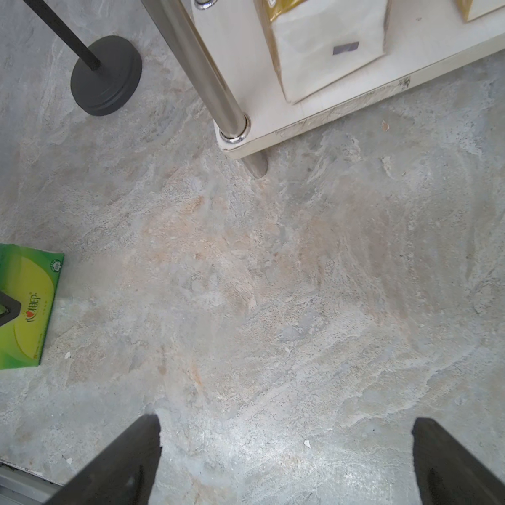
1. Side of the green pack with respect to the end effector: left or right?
Left
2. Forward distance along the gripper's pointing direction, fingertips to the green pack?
23.5cm
